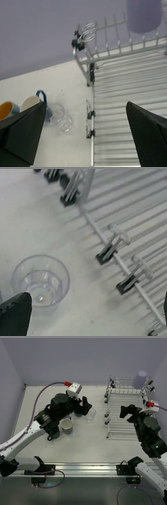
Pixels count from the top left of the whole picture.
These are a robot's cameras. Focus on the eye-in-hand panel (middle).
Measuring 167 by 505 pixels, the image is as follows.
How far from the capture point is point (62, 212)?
0.572 m

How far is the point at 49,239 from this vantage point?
0.539 m

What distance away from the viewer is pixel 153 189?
0.641 m

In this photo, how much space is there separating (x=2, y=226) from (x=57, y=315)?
7.84 inches

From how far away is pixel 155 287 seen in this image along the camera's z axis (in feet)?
1.721

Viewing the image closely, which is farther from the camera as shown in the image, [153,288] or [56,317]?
[153,288]

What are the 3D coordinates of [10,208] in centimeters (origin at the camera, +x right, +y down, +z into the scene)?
(-14.1, -8.5, 55.8)

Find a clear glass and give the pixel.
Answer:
[41, 281]

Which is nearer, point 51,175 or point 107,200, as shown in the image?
point 51,175

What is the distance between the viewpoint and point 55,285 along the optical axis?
1.636 ft

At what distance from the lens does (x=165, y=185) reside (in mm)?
653

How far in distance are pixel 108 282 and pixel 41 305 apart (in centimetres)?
13.1

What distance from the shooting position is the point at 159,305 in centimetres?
50.9

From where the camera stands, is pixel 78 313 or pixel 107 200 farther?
pixel 107 200

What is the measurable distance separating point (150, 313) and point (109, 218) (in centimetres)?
21.5

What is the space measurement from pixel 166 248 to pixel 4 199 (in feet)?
1.122

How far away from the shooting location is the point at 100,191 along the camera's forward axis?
613 millimetres

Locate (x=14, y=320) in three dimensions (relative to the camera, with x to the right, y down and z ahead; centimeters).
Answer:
(-3.1, 3.0, 12.6)
